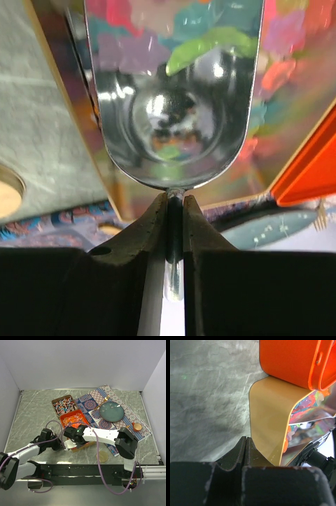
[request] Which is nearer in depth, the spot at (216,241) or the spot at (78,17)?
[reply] the spot at (216,241)
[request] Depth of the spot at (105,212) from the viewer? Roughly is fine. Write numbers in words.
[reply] eleven inches
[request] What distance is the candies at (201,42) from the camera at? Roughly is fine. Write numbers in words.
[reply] four inches
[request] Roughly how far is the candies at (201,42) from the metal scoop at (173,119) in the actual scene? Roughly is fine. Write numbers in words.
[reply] one inch
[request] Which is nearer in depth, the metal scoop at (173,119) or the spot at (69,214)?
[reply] the metal scoop at (173,119)
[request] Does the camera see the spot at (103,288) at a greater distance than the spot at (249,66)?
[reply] no
